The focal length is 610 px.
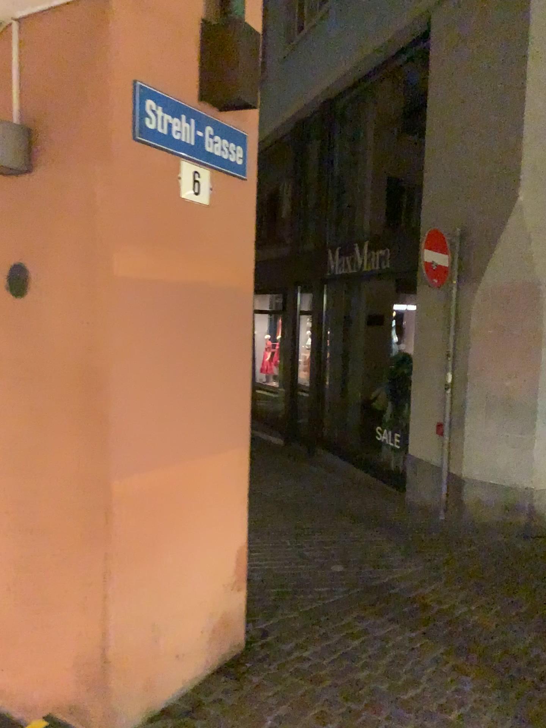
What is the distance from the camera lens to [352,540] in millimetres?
4797

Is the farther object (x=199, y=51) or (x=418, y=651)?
(x=418, y=651)

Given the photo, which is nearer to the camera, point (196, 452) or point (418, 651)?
point (196, 452)

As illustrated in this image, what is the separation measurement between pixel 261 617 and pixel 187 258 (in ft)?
7.01

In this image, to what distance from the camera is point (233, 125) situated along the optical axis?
269cm

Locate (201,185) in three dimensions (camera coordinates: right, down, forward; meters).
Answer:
(-0.30, -0.73, 2.60)

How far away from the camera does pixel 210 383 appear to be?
9.11 feet

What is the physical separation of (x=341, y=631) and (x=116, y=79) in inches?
115

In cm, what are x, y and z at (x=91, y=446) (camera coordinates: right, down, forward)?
(-66, 33, 222)

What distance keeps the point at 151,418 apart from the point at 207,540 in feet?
2.52

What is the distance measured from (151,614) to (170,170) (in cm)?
180

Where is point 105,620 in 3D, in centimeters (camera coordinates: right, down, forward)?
(-64, 101, 232)

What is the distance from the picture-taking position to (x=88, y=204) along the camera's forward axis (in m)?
2.16

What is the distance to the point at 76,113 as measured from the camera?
2164 mm

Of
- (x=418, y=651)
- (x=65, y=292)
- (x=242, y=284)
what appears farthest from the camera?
(x=418, y=651)

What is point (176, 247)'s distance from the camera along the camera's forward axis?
97.6 inches

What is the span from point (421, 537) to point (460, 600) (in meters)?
1.07

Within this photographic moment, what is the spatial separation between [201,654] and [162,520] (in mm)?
785

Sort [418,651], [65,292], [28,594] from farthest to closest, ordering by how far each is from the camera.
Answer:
1. [418,651]
2. [28,594]
3. [65,292]

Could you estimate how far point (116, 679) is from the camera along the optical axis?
238 centimetres

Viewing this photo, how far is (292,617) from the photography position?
349 centimetres

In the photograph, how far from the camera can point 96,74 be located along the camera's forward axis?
2.12 meters

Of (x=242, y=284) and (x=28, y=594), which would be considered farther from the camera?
(x=242, y=284)
